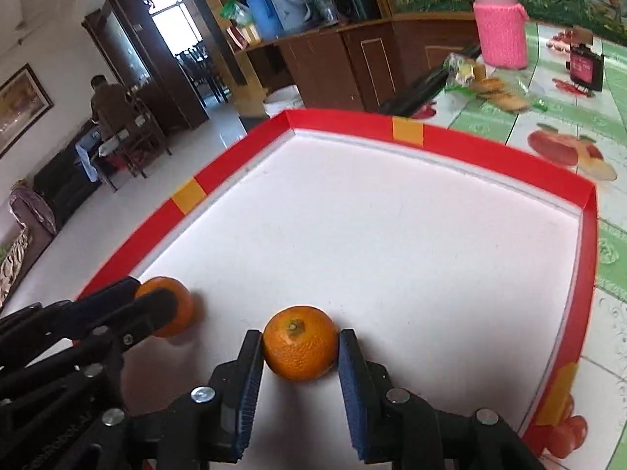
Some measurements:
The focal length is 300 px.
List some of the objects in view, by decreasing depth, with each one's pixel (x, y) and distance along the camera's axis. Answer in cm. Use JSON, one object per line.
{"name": "wooden chair", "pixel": [195, 65], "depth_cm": 325.4}
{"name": "wooden chair", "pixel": [199, 50], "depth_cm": 318.0}
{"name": "wooden cabinet", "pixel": [125, 47], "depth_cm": 278.5}
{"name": "wooden chair", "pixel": [144, 134], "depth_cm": 265.6}
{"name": "white bucket", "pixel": [289, 97], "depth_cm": 166.0}
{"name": "wooden cabinet", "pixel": [319, 64], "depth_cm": 125.3}
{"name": "wooden cabinet", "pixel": [373, 53], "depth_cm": 110.2}
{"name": "wooden cabinet", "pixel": [423, 43], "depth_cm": 96.1}
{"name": "plastic snack bag", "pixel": [508, 91], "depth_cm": 22.8}

